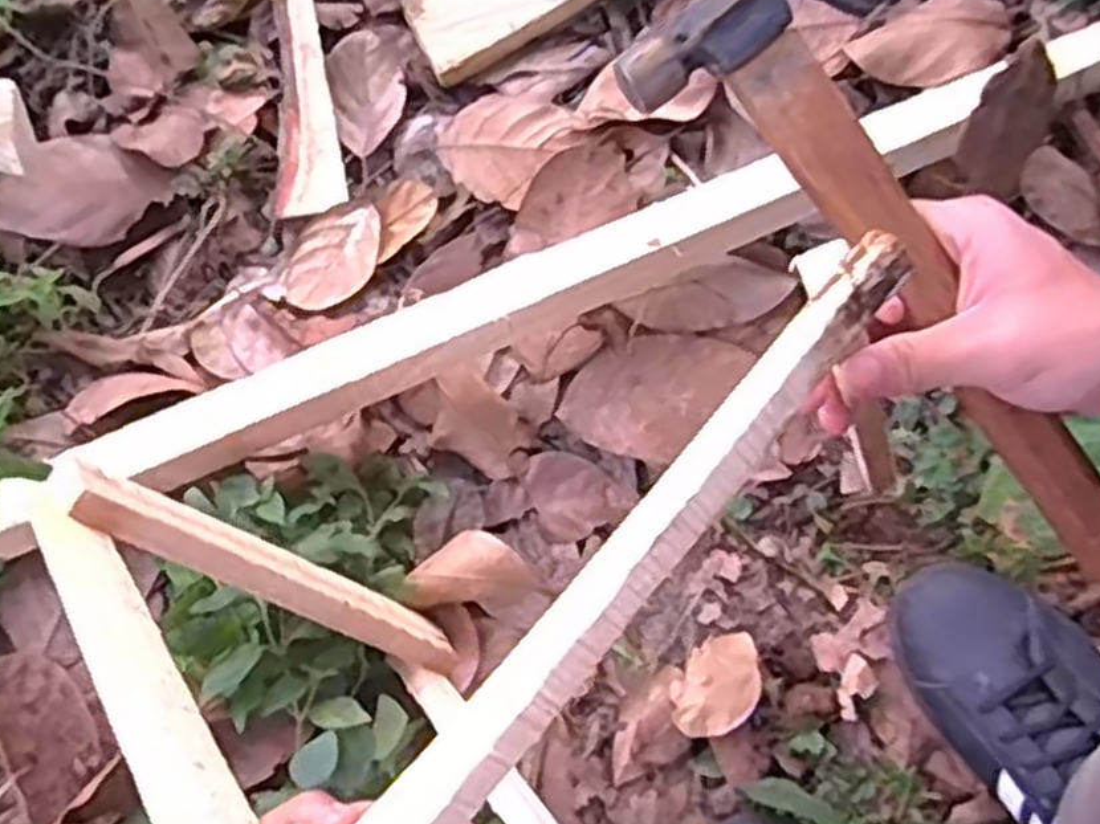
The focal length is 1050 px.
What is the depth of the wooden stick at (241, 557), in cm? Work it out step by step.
Opposite edges: (80, 491), (455, 652)
True span ≈ 21.1 cm
Span in the image = sqrt((455 - 80)^2 + (652 - 491)^2) = 408 px
Depth = focal length * true span / span in the image = 1050 * 21.1 / 408 = 54.3 cm
